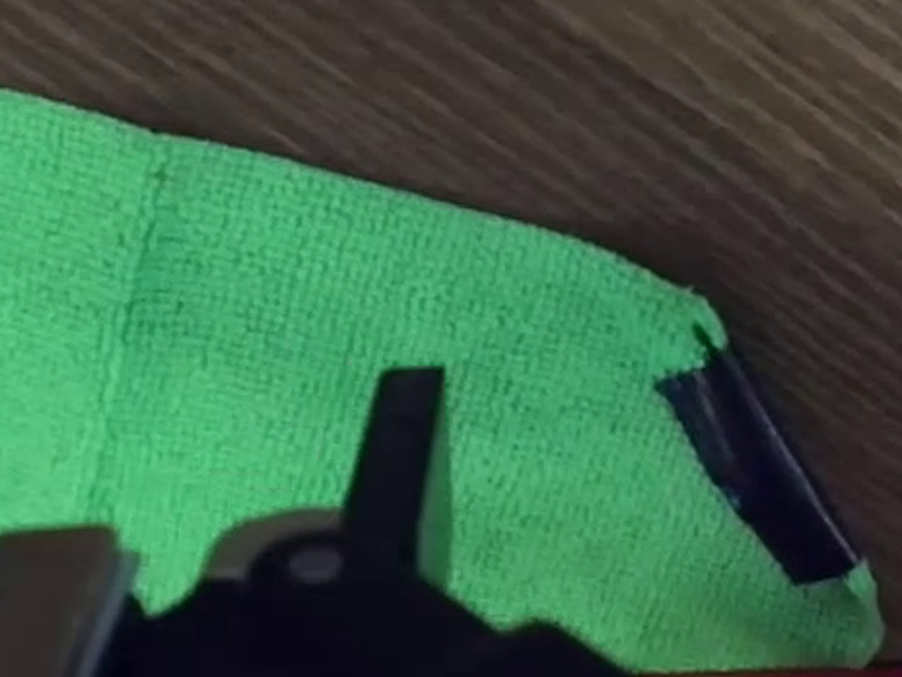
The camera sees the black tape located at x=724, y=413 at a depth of 25.1 centimeters.
